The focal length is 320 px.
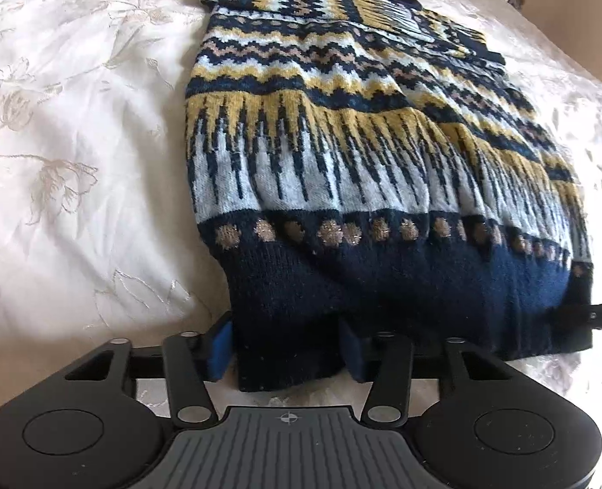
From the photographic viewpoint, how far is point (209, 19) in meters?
0.214

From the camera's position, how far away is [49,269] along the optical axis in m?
0.119

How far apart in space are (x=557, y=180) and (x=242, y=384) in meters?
0.308

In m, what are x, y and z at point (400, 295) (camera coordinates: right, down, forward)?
(0.048, 0.024, 0.148)

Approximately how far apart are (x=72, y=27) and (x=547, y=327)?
0.435 meters

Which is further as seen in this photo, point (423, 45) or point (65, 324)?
point (423, 45)

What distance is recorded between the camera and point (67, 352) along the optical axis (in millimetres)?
109

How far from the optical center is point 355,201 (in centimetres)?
15.8

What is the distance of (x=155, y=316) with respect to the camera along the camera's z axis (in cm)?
13.0

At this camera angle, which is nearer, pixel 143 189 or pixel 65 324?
pixel 65 324

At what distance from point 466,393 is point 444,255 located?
10.5cm

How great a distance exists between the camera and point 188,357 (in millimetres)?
82

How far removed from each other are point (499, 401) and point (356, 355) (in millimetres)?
48

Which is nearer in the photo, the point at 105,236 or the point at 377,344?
the point at 377,344

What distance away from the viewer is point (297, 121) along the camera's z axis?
17.0cm

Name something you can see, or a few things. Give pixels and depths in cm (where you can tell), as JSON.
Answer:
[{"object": "white embroidered bedspread", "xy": [54, 152]}, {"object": "sweater", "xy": [335, 165], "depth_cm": 16.5}]

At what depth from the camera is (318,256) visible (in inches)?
5.62

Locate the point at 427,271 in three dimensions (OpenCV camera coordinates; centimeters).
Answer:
(6.4, 1.3, 15.2)
